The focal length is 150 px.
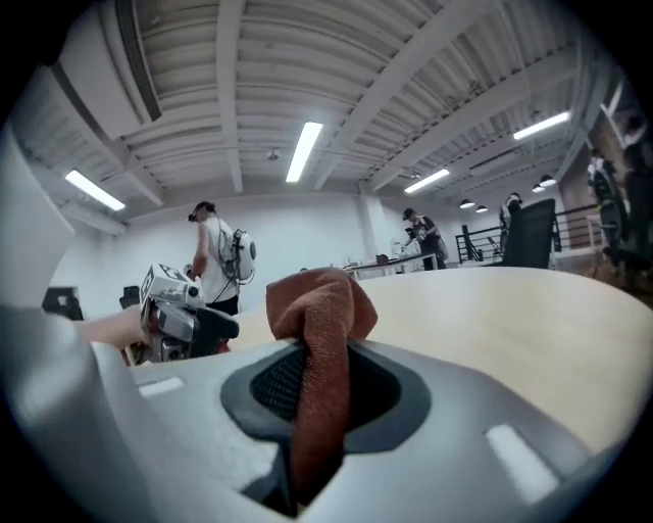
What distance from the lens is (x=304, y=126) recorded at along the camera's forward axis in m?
1.360

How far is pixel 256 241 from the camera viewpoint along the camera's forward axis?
3.005 m

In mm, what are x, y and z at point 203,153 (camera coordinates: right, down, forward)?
(-2083, -1809, 1828)

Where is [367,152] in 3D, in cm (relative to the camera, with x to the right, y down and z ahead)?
(84.3, -232.2, 281.9)

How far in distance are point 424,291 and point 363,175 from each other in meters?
4.154

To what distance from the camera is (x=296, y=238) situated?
3.328 meters

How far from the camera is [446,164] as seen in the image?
10.526 feet

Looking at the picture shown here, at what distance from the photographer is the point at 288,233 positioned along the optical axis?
3.269 m

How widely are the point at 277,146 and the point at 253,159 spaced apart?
0.538m

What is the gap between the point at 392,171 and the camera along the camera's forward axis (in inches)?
127.08

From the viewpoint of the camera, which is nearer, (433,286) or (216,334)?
(216,334)

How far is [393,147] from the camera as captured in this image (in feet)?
8.794

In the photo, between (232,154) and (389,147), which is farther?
(389,147)

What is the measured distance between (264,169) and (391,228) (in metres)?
3.690

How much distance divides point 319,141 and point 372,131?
38.23 inches

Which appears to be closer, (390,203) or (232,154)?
(232,154)

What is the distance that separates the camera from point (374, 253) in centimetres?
389.7

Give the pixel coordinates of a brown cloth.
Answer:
[315, 302]
